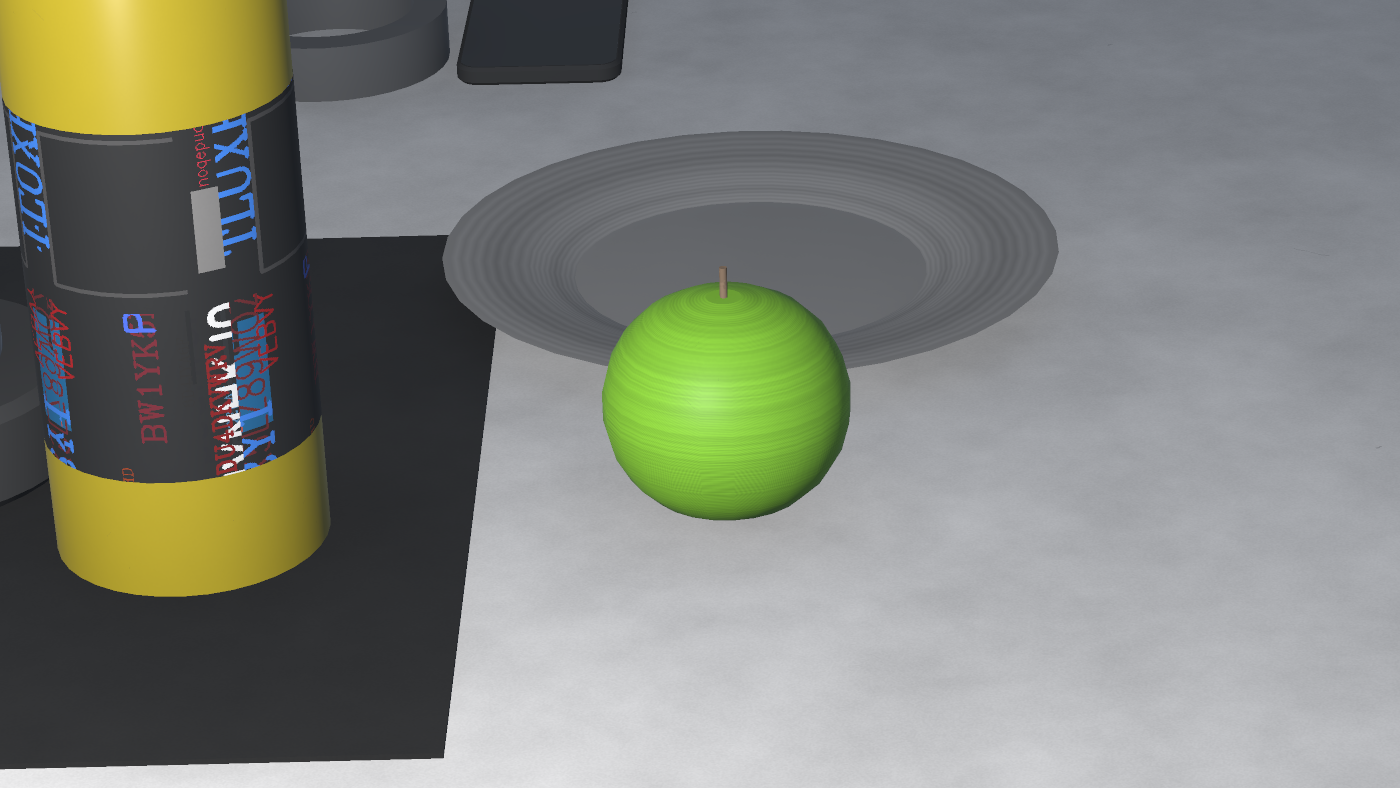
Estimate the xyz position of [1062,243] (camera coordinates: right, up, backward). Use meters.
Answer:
(0.138, 0.057, -1.322)

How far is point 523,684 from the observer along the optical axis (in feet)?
3.406

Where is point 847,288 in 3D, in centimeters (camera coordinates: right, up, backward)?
(5.4, 3.9, -127.6)

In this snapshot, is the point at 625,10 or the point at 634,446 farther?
the point at 625,10

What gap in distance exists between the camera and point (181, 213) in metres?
1.034

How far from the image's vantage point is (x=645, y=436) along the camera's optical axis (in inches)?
43.09

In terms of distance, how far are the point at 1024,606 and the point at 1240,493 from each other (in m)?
0.104

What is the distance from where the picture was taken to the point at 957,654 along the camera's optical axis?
1.047 m

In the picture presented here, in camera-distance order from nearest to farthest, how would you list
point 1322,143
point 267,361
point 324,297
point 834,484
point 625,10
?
point 267,361 → point 834,484 → point 324,297 → point 1322,143 → point 625,10

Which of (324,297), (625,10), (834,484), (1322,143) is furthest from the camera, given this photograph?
(625,10)

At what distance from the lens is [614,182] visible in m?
1.355

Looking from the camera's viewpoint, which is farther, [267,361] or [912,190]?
[912,190]

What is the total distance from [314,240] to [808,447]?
12.35 inches

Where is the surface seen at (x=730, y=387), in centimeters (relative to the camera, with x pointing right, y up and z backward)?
(0.9, 0.2, -108.3)

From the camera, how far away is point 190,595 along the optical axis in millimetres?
1089

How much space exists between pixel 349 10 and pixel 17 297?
30.6cm

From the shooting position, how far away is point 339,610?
107.8cm

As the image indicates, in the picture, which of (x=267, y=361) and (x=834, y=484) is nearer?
(x=267, y=361)

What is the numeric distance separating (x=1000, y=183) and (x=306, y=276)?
1.142 ft

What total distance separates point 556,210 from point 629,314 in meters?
0.088

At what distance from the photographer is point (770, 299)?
43.65 inches

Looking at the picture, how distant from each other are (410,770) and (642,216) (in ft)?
1.283

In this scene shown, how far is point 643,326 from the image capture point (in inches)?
43.55
